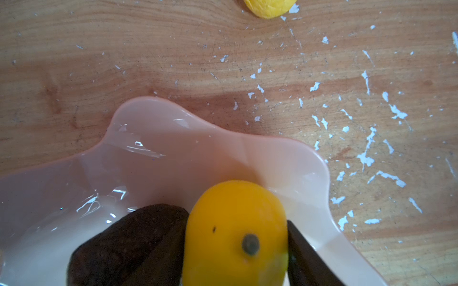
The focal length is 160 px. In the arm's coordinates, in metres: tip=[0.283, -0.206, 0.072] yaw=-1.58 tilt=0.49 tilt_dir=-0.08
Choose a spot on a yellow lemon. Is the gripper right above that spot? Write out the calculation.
Yellow lemon: pixel (235, 230)
Going straight down, the gripper lands at: (231, 230)
Error right in the picture ≈ 0.000 m
Error up in the picture ≈ 0.013 m
Picture right, in the arm's axes = (cos(yaw), sin(yaw)) = (cos(-1.58), sin(-1.58)) = (-0.009, -1.000)
Picture up, in the arm's axes = (-sin(yaw), cos(yaw)) = (1.000, -0.009)
Move = error right · picture right + error up · picture up = 0.000 · (-0.009, -1.000) + 0.013 · (1.000, -0.009) = (0.013, 0.000) m
New position = tip + move = (0.283, -0.206) + (0.013, 0.000) = (0.296, -0.206) m
Length of the move = √(0.013² + 0.000²) = 0.013 m
Lined up (within 0.02 m)? 0.013 < 0.02, so yes
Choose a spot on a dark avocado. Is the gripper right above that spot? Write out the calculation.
Dark avocado: pixel (124, 237)
Going straight down, the gripper lands at: (231, 230)
Error right in the picture ≈ -0.059 m
Error up in the picture ≈ 0.000 m
Picture right, in the arm's axes = (cos(yaw), sin(yaw)) = (cos(-1.58), sin(-1.58)) = (-0.009, -1.000)
Picture up, in the arm's axes = (-sin(yaw), cos(yaw)) = (1.000, -0.009)
Move = error right · picture right + error up · picture up = -0.059 · (-0.009, -1.000) + 0.000 · (1.000, -0.009) = (0.001, 0.059) m
New position = tip + move = (0.283, -0.206) + (0.001, 0.059) = (0.284, -0.147) m
Length of the move = √(0.001² + 0.059²) = 0.059 m
Lined up (within 0.02 m)? 0.059 ≥ 0.02, so no
